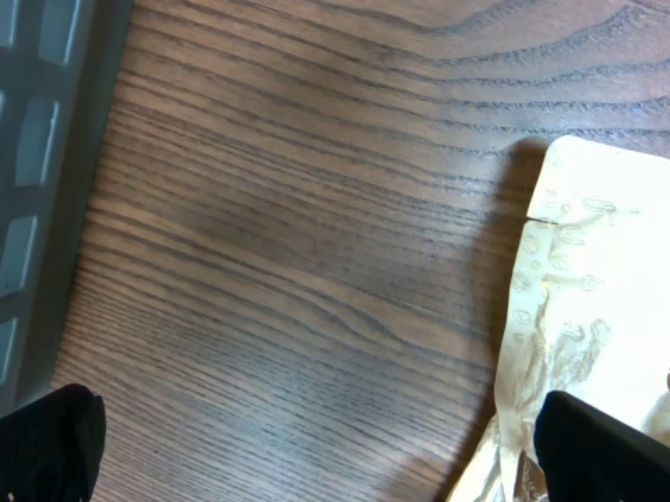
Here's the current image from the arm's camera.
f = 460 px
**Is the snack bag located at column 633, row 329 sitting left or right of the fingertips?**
Right, that's it.

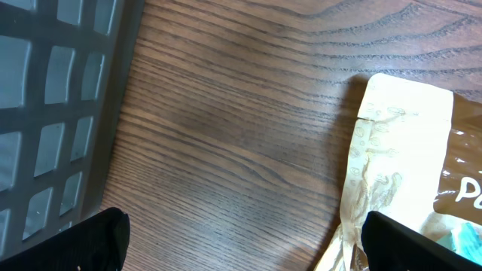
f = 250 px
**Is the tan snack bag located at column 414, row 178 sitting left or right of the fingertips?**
Right, that's it.

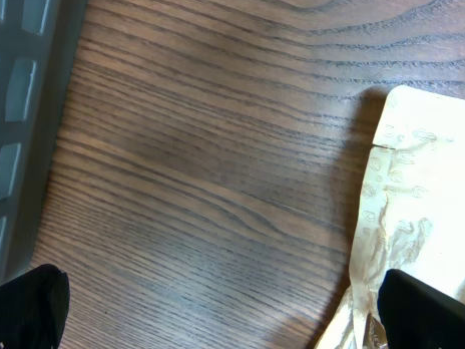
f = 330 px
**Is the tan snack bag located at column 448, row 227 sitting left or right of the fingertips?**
Right, that's it.

